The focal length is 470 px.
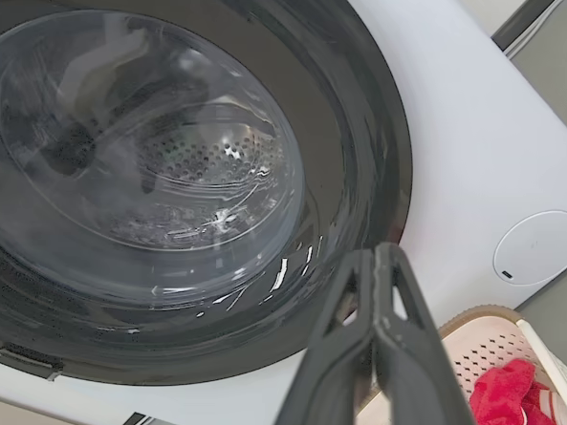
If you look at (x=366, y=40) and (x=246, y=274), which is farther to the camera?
(x=246, y=274)

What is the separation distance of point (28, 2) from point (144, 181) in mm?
193

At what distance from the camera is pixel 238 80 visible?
434 mm

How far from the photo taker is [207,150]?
0.495m

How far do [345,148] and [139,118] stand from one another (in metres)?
0.200

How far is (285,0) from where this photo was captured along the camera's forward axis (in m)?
0.360

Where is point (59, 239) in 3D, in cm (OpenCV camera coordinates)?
(-23.3, 2.8, 54.2)

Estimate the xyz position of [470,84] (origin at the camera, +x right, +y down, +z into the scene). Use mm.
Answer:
(175, -122, 417)

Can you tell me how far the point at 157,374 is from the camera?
581 millimetres

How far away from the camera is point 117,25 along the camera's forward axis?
1.349ft

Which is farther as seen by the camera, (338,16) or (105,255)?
(105,255)

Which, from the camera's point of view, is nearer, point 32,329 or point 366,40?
point 366,40

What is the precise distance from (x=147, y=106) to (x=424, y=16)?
267mm

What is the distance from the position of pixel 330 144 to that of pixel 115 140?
214 millimetres

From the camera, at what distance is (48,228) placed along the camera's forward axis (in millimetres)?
534

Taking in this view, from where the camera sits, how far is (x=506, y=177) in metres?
0.475

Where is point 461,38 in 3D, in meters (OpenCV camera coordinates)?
(0.156, -0.155, 0.394)

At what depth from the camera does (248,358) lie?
0.560 metres

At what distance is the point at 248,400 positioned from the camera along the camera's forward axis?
0.655 meters

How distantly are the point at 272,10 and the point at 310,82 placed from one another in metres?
0.064

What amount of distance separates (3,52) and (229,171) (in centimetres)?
21.0
